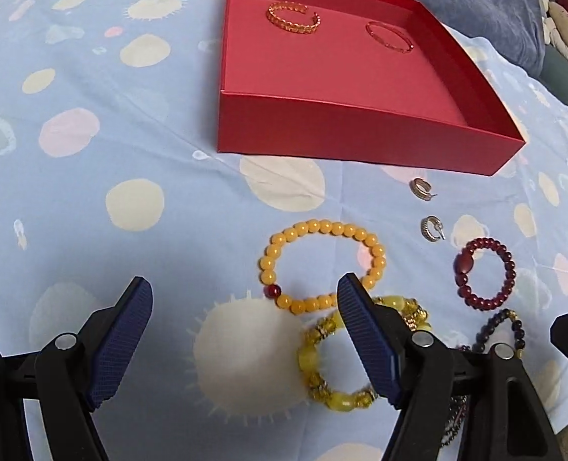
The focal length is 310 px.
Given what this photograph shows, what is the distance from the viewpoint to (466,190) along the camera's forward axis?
0.216 metres

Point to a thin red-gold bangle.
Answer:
(389, 37)

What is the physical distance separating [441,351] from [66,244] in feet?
0.573

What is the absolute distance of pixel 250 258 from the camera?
0.521 feet

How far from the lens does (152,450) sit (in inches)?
4.28

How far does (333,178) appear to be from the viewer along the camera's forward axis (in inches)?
7.50

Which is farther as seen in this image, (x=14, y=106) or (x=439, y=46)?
(x=439, y=46)

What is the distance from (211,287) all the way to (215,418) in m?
0.066

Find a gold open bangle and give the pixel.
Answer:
(293, 17)

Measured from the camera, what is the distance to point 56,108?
0.550ft

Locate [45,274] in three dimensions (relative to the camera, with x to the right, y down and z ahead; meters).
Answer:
(-0.125, 0.028, 0.127)

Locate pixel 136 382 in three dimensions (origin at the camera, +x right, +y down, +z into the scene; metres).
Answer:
(-0.066, 0.074, 0.121)

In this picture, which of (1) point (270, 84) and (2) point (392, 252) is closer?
(2) point (392, 252)

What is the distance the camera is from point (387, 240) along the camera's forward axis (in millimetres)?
181

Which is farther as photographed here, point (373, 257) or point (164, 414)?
point (373, 257)

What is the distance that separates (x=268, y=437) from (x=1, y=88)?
0.333m

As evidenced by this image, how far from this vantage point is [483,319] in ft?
0.572

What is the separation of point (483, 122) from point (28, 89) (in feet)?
1.338

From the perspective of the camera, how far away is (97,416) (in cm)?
10.8
